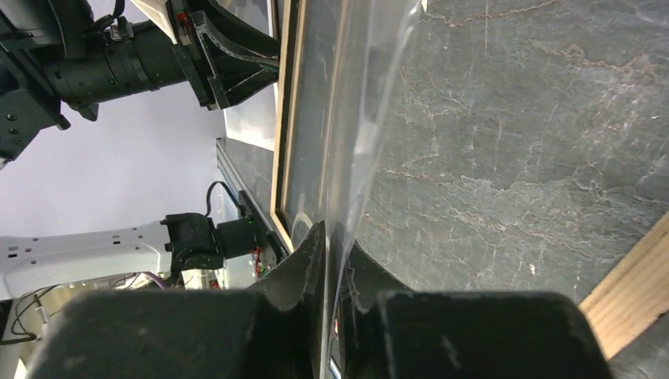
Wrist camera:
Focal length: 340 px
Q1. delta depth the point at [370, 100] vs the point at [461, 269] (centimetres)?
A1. 5.5 cm

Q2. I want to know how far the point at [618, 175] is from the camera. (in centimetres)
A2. 13.1 cm

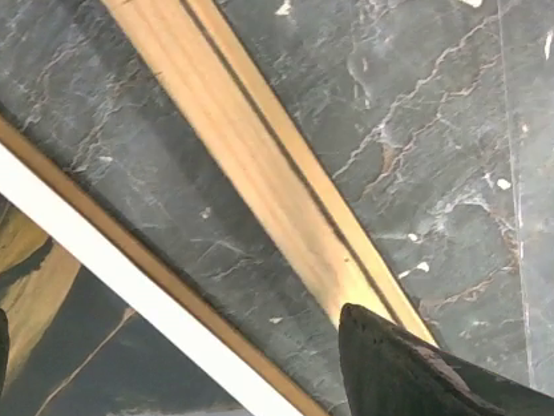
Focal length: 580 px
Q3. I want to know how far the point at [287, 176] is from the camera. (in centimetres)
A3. 16.5 cm

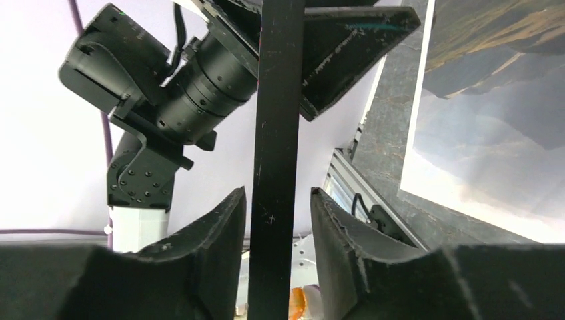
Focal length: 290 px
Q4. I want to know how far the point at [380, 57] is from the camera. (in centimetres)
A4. 17.7 cm

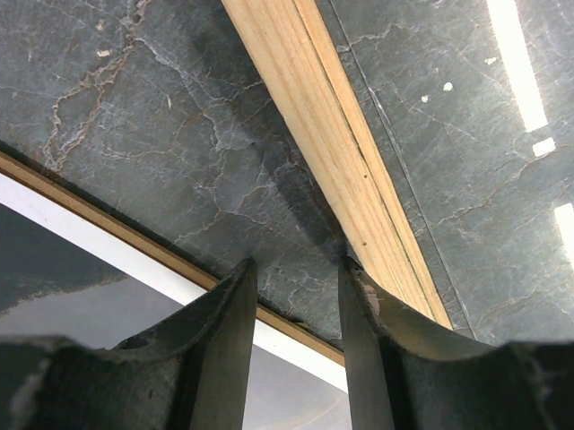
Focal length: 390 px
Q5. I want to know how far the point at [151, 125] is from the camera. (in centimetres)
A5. 12.4 cm

